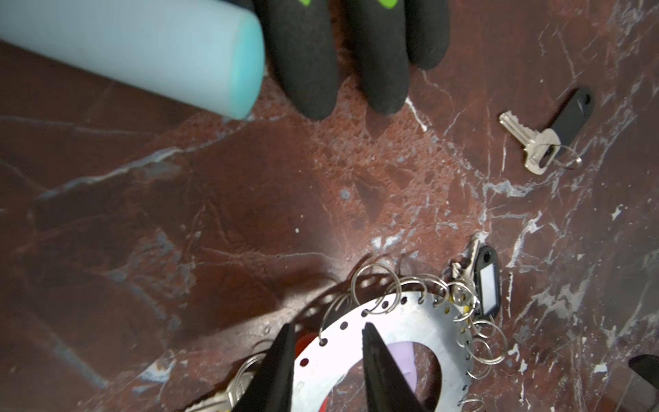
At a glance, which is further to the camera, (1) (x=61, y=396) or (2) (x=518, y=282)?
(2) (x=518, y=282)

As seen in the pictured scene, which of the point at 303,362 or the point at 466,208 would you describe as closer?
the point at 303,362

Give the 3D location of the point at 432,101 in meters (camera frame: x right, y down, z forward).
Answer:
(0.052, -0.049, 0.116)

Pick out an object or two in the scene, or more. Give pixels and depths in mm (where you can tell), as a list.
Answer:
- keyring (411, 321)
- white-labelled black tag (486, 282): 147 mm
- pale blue cylinder (143, 47): 53 mm
- loose black-tagged key (546, 139): 142 mm

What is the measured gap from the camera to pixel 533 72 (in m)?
0.135

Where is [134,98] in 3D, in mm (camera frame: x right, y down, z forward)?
(-65, -33, 77)

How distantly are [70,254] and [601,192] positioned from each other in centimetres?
31.8

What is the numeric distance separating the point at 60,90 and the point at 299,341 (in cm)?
12.3

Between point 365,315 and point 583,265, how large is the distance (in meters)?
0.206

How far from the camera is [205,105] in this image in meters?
0.064

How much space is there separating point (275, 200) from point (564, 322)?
26.1 cm

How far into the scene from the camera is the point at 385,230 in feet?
0.393

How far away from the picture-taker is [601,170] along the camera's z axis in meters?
0.175

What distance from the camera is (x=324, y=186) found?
104 millimetres

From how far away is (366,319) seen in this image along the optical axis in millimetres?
113

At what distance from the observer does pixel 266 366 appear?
71 millimetres

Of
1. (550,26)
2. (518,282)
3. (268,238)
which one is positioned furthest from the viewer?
(518,282)

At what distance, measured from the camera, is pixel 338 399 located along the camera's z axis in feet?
0.426
